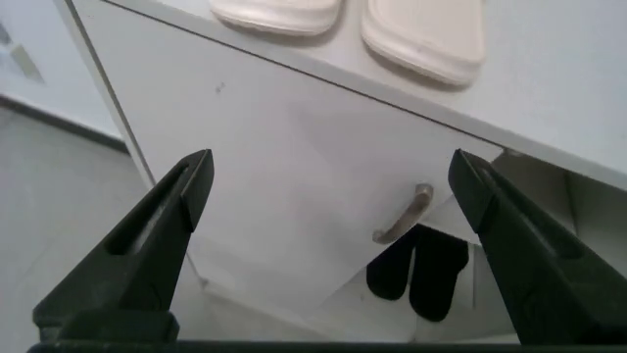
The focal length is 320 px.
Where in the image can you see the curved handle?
(406, 217)

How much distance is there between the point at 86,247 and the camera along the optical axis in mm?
710
